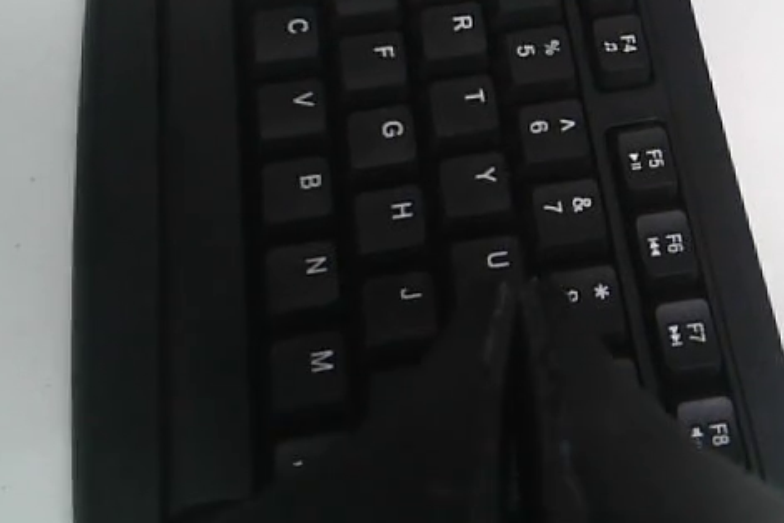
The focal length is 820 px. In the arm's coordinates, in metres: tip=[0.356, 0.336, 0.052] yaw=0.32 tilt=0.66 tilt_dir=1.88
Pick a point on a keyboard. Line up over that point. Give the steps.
Keyboard: at (396, 74)
Going straight down, the gripper lands at: (505, 391)
Error right in the picture ≈ -0.026 m
Error up in the picture ≈ 0.069 m
Picture right, in the arm's axes = (cos(yaw), sin(yaw)) = (cos(0.32), sin(0.32)) = (0.949, 0.315)
Picture up, in the arm's axes = (-sin(yaw), cos(yaw)) = (-0.315, 0.949)
Move = error right * picture right + error up * picture up = -0.026 * (0.949, 0.315) + 0.069 * (-0.315, 0.949) = (-0.046, 0.057) m
Target = tip + move = (0.356, 0.336) + (-0.046, 0.057) = (0.310, 0.393) m
Distance to move = sqrt((-0.046)^2 + 0.057^2) = 0.073 m
Lined up before the move (within 0.02 m)? 0.073 >= 0.02, so no
